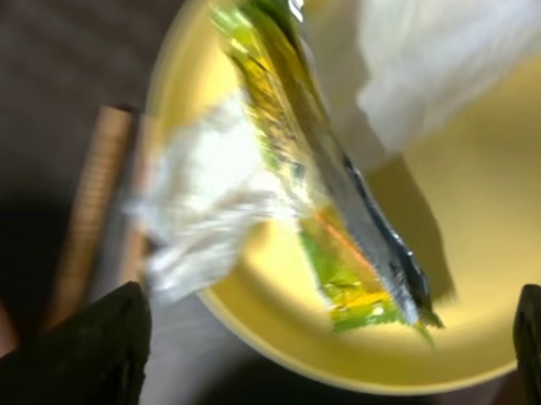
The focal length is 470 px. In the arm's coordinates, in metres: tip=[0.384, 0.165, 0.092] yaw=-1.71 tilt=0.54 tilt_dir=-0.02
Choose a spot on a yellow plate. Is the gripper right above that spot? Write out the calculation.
Yellow plate: at (512, 196)
Where the gripper would land: (343, 270)
Offset right in the picture ~ 0.068 m
Offset up in the picture ~ 0.029 m
Picture right, in the arm's axes = (cos(yaw), sin(yaw)) = (cos(-1.71), sin(-1.71)) = (-0.139, -0.990)
Picture up, in the arm's axes = (-sin(yaw), cos(yaw)) = (0.990, -0.139)
Move = offset right * picture right + offset up * picture up = 0.068 * (-0.139, -0.990) + 0.029 * (0.990, -0.139) = (0.019, -0.071) m
Target = tip + move = (0.384, 0.165) + (0.019, -0.071) = (0.403, 0.094) m
Length of the move = sqrt(0.019**2 + (-0.071)**2) = 0.073 m
Lined up (within 0.02 m)? 0.073 >= 0.02, so no
